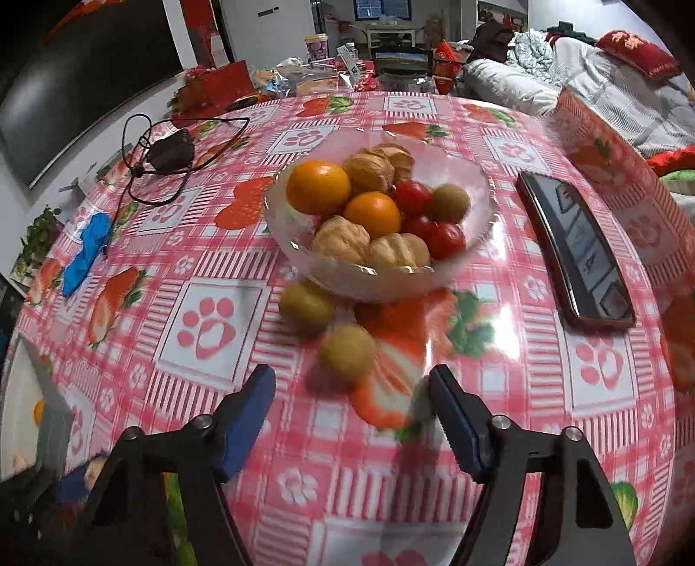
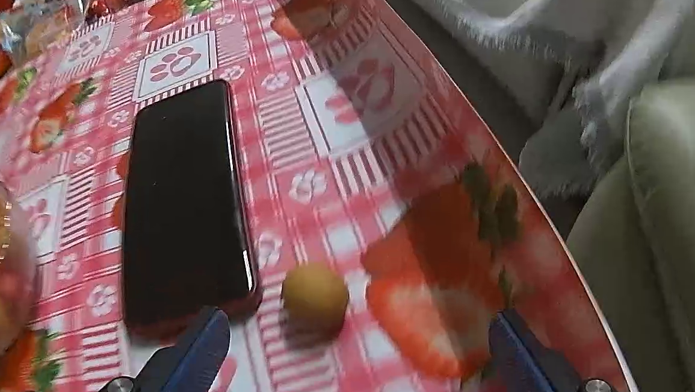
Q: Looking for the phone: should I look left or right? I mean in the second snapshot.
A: Left
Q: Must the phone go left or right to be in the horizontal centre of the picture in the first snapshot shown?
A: Left
